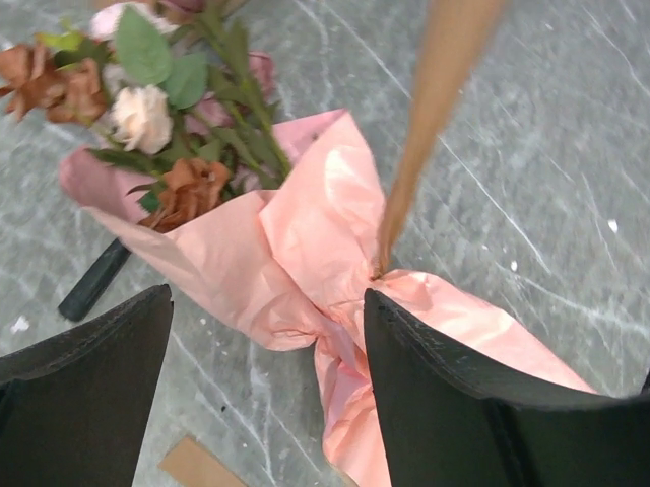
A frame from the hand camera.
[request] Give me the range from the camera to pixel (316, 261).
[reply] 30.6 centimeters
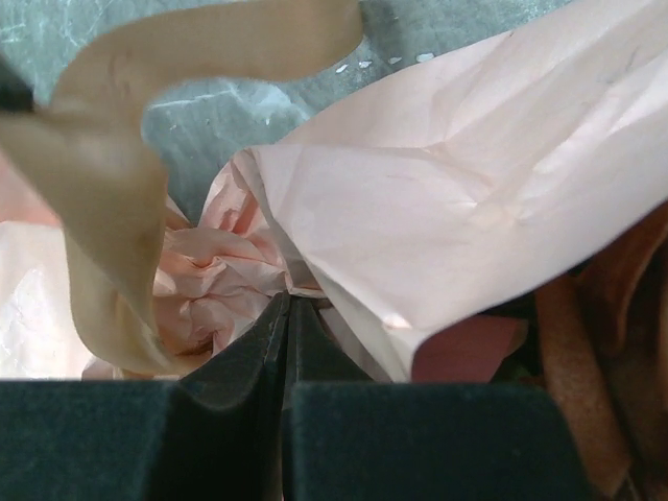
[request] Give me the range from the camera to pixel (559, 123).
[reply] 7.0 centimeters
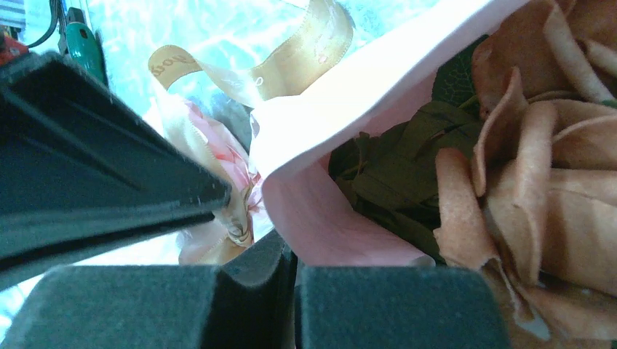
[request] Give me the range from the camera to pixel (137, 240).
[reply] 12.4 centimeters
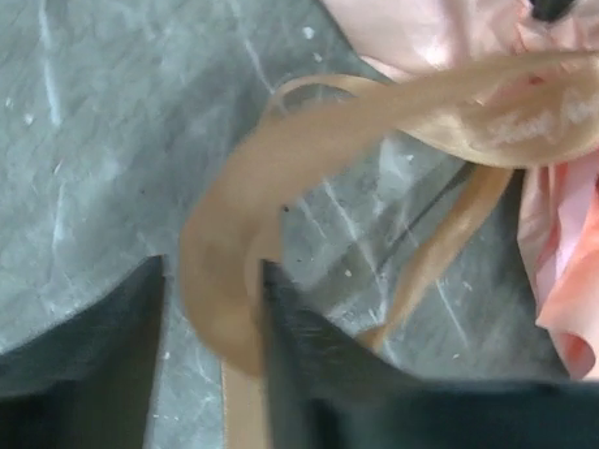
[request] Give me the range from the camera to pixel (108, 227).
[reply] 20.8 centimeters
